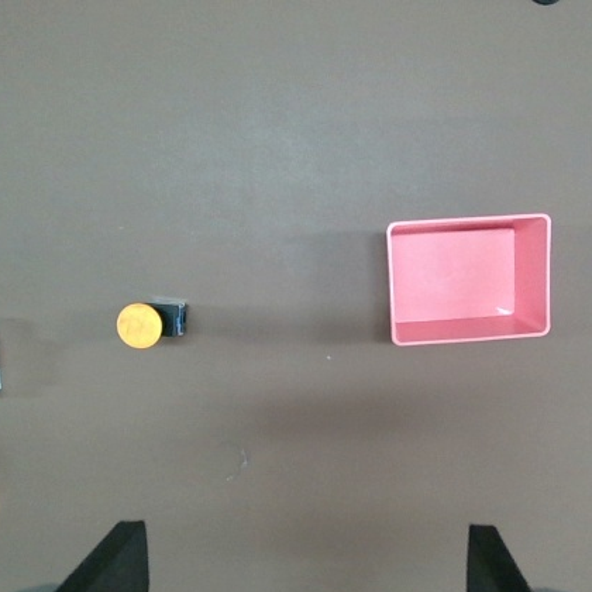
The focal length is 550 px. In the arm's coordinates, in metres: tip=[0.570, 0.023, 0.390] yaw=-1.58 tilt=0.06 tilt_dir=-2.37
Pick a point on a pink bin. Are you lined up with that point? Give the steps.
Pink bin: at (468, 278)
Spot straight below the gripper: (318, 338)
Offset right in the image ~ 0.153 m
Offset up in the image ~ 0.058 m
Image right, in the arm's axes = (cos(yaw), sin(yaw)) = (cos(-1.58), sin(-1.58)) = (-0.009, -1.000)
Image up, in the arm's axes = (-sin(yaw), cos(yaw)) = (1.000, -0.009)
Move = offset right * image right + offset up * image up = 0.153 * (-0.009, -1.000) + 0.058 * (1.000, -0.009) = (0.057, -0.154) m
Target = tip + move = (0.570, 0.023) + (0.057, -0.154) = (0.627, -0.131) m
Length of the move = sqrt(0.057**2 + (-0.154)**2) = 0.164 m
Lined up (within 0.02 m)? 0.164 >= 0.02, so no
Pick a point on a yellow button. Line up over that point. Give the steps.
Yellow button: at (140, 324)
Spot straight below the gripper: (318, 338)
Offset right in the image ~ -0.149 m
Offset up in the image ~ 0.029 m
Image right, in the arm's axes = (cos(yaw), sin(yaw)) = (cos(-1.58), sin(-1.58)) = (-0.009, -1.000)
Image up, in the arm's axes = (-sin(yaw), cos(yaw)) = (1.000, -0.009)
Move = offset right * image right + offset up * image up = -0.149 * (-0.009, -1.000) + 0.029 * (1.000, -0.009) = (0.030, 0.149) m
Target = tip + move = (0.570, 0.023) + (0.030, 0.149) = (0.600, 0.172) m
Length of the move = sqrt(0.030**2 + 0.149**2) = 0.152 m
Lined up already (within 0.02 m)? 0.152 >= 0.02, so no
